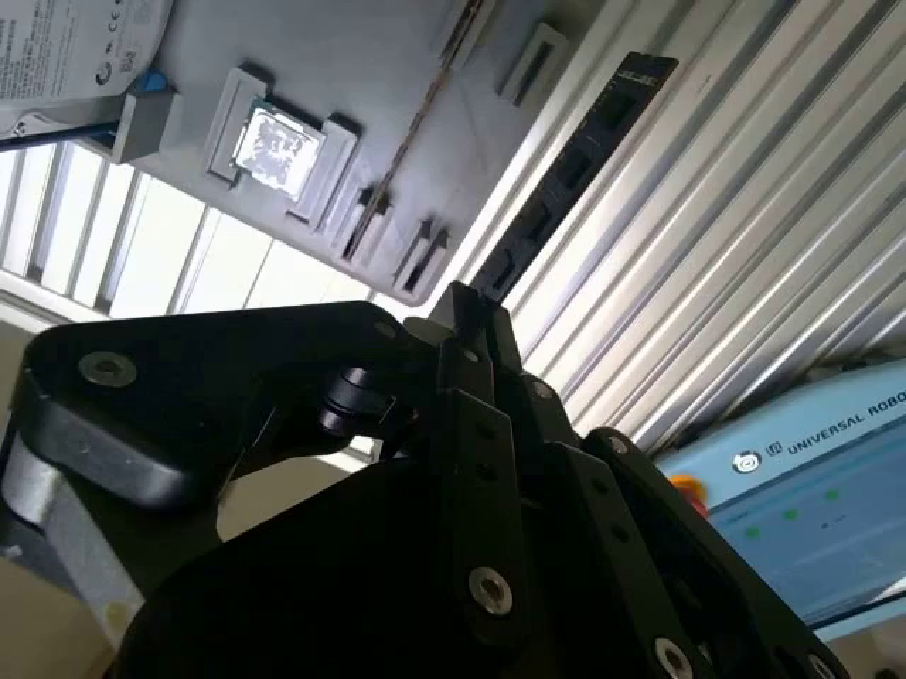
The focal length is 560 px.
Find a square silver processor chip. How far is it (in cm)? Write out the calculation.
Location: (278, 147)
Edge pixels: (243, 133), (311, 167)
Span in the image = sqrt((311 - 243)^2 + (167 - 133)^2) = 76 px
True span: about 3.5 cm
Depth = focal length * true span / span in the image = 560 * 3.5 / 76 = 25.8 cm
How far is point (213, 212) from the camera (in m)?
0.304
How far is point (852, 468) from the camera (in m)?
0.347
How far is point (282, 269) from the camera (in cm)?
32.1
